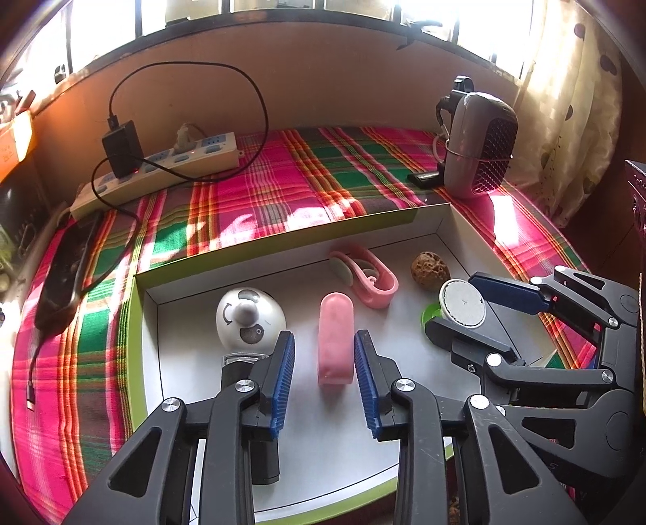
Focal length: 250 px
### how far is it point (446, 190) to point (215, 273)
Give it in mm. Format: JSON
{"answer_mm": 270}

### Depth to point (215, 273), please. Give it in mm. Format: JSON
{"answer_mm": 148}

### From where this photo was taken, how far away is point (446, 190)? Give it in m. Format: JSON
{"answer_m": 0.267}

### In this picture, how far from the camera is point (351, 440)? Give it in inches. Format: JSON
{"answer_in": 4.3}

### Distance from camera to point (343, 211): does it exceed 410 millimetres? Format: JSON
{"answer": false}

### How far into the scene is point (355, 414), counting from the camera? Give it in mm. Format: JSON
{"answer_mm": 118}

